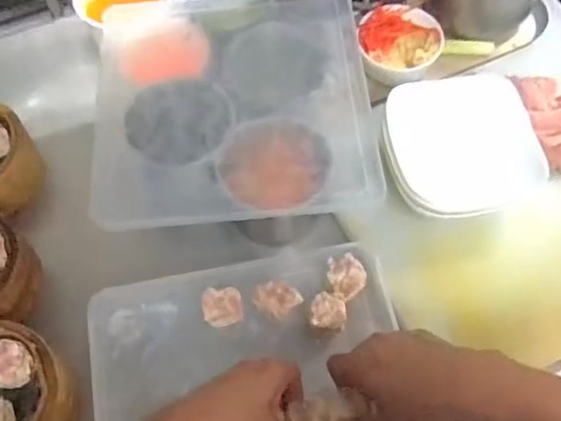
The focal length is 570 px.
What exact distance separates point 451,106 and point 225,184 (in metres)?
0.254

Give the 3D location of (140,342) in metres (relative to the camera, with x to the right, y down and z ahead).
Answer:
(-0.144, 0.136, 0.572)

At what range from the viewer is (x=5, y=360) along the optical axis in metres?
0.510

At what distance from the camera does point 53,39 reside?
74.2 cm

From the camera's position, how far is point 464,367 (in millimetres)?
411

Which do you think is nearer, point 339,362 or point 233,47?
point 339,362

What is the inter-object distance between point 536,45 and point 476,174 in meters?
0.247

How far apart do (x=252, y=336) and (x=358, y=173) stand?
7.82 inches

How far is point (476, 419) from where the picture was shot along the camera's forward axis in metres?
0.396

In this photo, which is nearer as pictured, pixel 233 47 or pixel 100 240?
pixel 233 47

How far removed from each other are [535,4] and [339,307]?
50.4cm

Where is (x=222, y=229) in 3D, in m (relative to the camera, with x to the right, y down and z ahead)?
(-0.080, 0.026, 0.775)

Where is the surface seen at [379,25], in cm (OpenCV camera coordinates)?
(12.3, -23.0, 72.2)

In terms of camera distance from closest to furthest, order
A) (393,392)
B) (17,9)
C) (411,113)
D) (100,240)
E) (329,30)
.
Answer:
1. (393,392)
2. (411,113)
3. (329,30)
4. (100,240)
5. (17,9)

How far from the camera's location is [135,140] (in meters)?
0.602

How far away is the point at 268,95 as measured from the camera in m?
0.627

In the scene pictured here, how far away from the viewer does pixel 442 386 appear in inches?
16.17

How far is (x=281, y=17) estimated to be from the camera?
0.670 meters

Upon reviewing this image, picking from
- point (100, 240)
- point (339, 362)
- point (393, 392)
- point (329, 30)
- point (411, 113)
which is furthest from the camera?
point (100, 240)

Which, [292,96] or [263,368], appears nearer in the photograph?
[263,368]

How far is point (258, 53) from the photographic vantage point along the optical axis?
2.139 ft

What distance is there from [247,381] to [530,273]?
1.070 ft

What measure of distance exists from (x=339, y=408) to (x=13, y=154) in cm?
45.1
